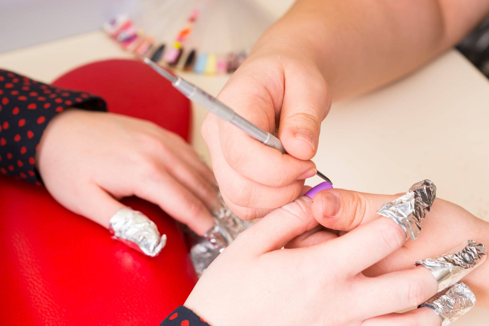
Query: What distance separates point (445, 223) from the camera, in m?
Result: I'd say 0.406m.
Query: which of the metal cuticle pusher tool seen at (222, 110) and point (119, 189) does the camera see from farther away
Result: Point (119, 189) is deeper.
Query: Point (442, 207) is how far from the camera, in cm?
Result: Point (442, 207) sits about 41.2cm away.
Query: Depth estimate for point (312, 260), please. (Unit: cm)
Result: It's roughly 36.0cm from the lens.
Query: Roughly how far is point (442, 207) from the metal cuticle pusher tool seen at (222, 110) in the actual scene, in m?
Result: Straight line: 0.182m.
